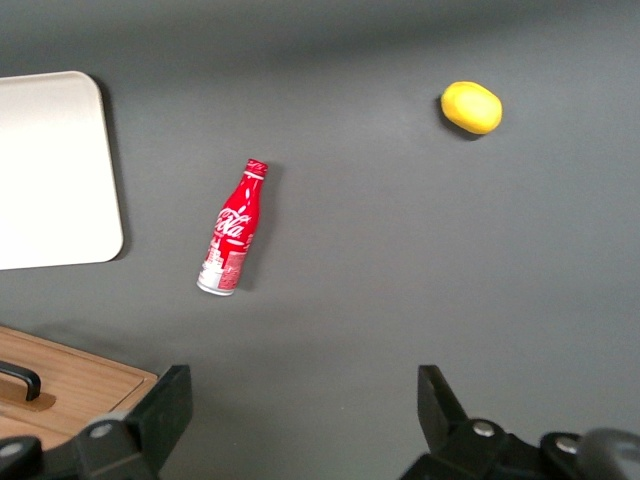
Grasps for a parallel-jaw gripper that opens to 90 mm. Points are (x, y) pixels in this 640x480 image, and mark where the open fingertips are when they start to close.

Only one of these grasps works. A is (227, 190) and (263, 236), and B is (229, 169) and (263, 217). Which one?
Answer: A

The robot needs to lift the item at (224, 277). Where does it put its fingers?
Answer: [[214, 218], [262, 236]]

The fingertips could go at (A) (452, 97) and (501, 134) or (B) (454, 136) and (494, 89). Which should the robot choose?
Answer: B

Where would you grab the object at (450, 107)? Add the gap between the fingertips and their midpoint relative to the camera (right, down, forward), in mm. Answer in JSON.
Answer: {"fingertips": [[453, 133], [485, 84]], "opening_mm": 75, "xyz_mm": [192, -175, 510]}

